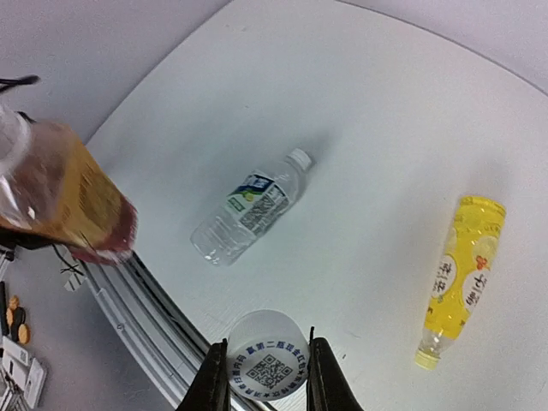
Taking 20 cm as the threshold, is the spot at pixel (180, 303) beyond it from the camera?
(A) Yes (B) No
A
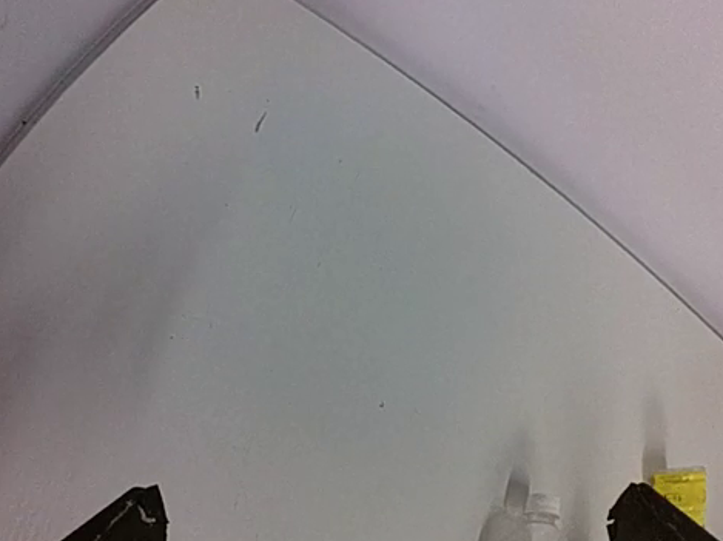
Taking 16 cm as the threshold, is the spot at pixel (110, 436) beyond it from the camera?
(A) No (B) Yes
B
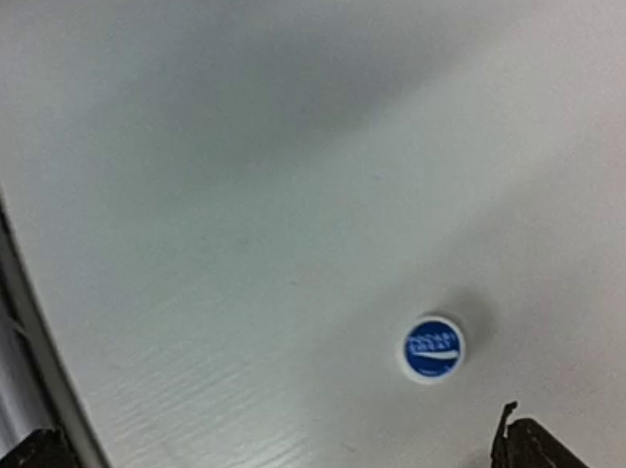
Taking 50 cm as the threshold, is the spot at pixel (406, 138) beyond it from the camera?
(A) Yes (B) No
B
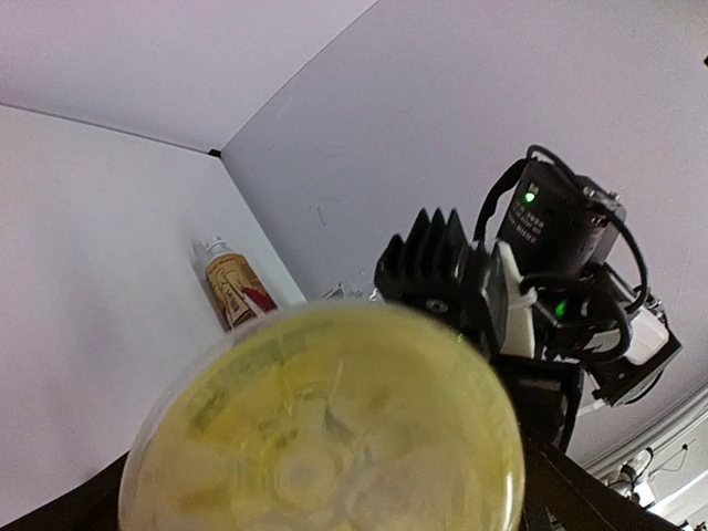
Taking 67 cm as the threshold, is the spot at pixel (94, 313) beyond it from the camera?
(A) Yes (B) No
B
